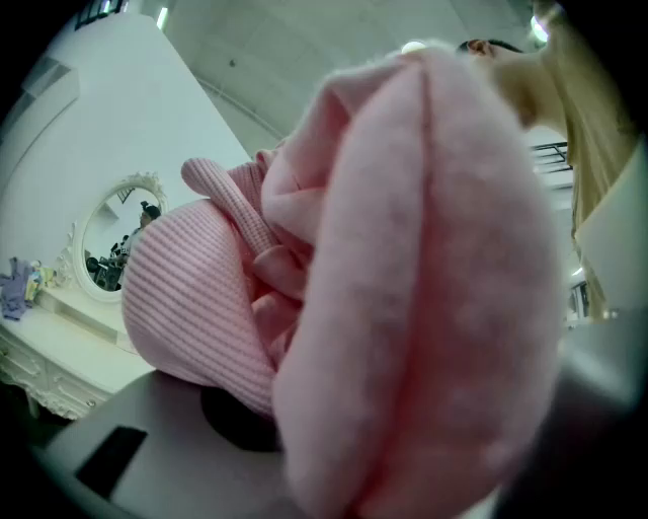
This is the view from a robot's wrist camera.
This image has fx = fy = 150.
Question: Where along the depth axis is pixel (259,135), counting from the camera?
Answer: 4.24 m

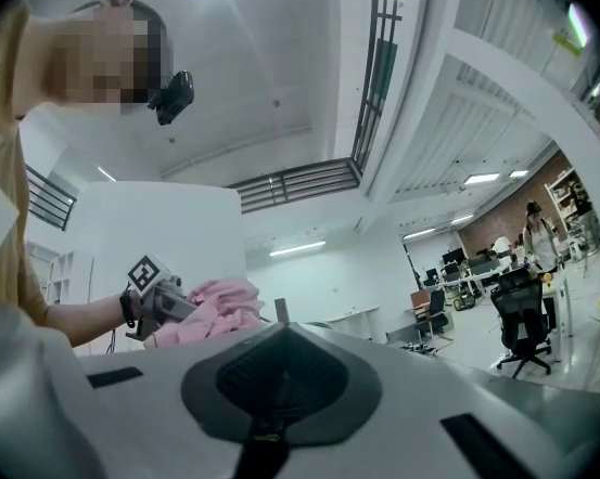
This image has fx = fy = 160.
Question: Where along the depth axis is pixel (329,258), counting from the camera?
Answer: 3.74 m

